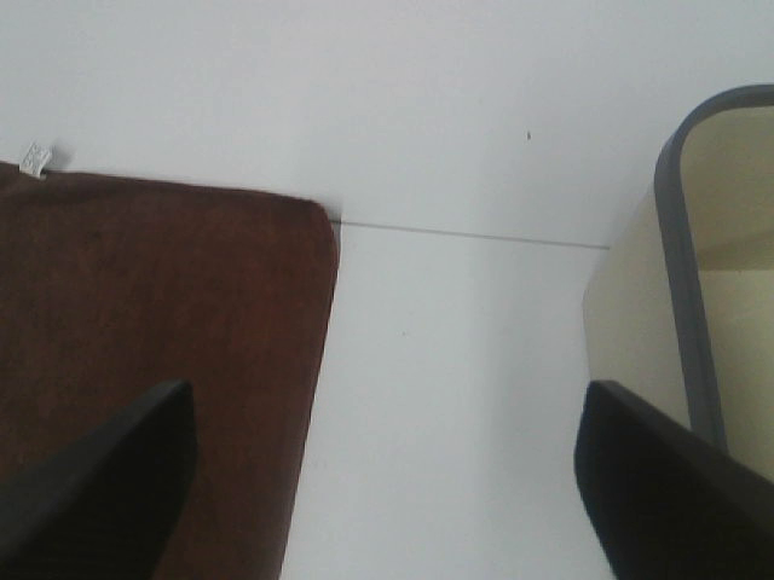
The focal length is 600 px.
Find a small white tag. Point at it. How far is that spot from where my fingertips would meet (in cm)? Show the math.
Where the fingertips would meet: at (388, 426), depth: about 12.0 cm
Small white tag: at (39, 156), depth: about 51.9 cm
Forward = object depth - fingertip depth = 51.9 - 12.0 = 39.9 cm
Right of the fingertips: about -29.6 cm
Down from the fingertips: about -12.7 cm
Distance = sqrt(forward^2 + right^2 + down^2) = sqrt(39.9^2 + (-29.6)^2 + (-12.7)^2) = 51.3 cm
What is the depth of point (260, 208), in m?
0.493
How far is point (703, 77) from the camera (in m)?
0.505
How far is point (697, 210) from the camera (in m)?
0.358
